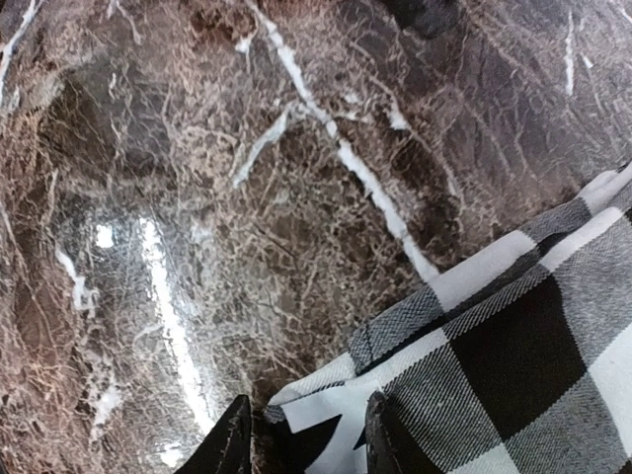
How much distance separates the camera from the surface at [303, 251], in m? 0.110 m
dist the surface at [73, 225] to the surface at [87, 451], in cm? 9.0 cm
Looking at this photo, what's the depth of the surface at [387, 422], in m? 0.074 m
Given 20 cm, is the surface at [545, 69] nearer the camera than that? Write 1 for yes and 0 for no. 1
